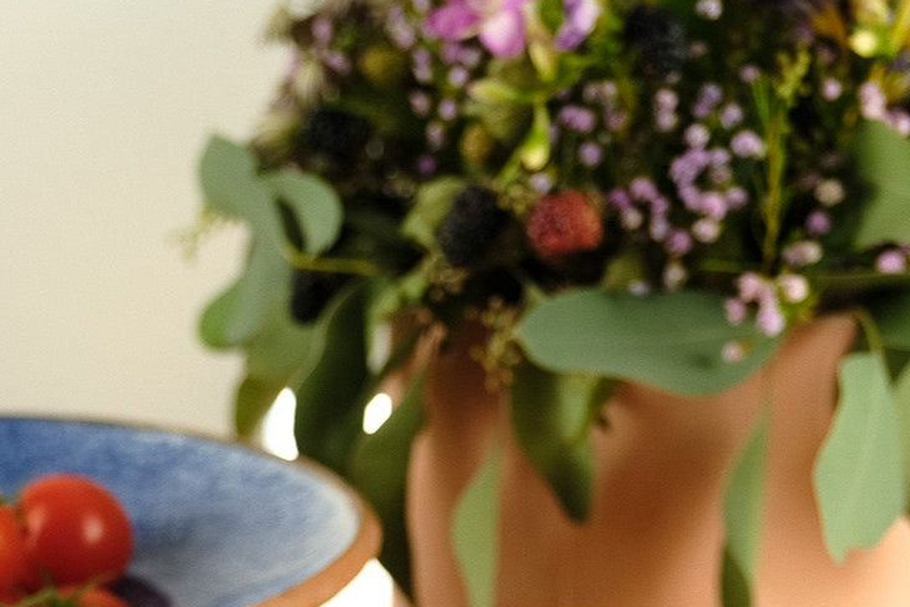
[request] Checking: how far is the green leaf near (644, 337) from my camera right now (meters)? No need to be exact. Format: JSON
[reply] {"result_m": 0.64}
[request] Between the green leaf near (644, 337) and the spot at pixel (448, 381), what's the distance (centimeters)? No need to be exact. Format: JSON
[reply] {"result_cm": 8}
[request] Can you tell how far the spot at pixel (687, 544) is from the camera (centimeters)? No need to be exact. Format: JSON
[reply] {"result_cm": 68}
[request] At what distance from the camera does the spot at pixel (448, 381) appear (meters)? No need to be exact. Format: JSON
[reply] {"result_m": 0.70}
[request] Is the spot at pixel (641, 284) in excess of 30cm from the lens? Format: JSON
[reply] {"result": true}
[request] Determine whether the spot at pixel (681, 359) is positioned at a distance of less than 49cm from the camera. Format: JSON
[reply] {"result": false}
